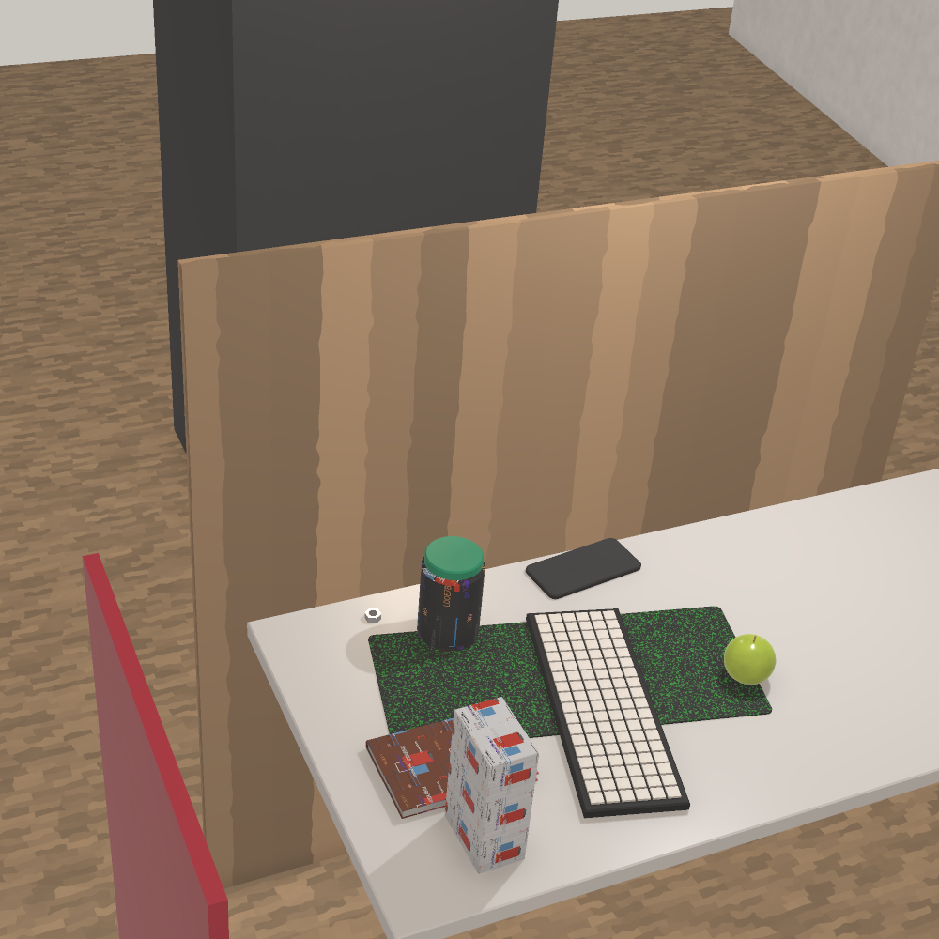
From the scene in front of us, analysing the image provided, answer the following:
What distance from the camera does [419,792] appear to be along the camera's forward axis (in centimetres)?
180.4

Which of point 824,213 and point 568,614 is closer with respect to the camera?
point 568,614

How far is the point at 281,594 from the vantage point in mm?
2374

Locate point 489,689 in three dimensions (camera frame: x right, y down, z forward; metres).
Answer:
(0.026, 0.285, 1.975)

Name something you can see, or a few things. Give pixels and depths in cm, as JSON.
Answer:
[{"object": "keyboard", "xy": [605, 715], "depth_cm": 193.1}, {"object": "phone", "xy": [582, 568], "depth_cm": 218.3}]

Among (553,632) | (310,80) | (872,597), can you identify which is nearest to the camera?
(553,632)

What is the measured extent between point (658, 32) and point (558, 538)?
14.838 feet

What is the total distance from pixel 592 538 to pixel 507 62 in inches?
39.11

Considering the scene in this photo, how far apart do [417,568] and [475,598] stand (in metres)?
0.484

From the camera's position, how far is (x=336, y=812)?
1793 millimetres

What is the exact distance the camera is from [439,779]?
1823 mm

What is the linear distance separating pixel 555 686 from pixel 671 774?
19.7cm

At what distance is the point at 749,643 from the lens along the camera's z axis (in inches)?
78.37

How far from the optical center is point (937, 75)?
5.207m

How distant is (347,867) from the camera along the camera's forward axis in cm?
277.3

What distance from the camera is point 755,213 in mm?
2329

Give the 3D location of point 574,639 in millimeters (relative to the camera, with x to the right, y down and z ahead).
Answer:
(140, 228, 2044)

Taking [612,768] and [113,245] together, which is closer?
[612,768]
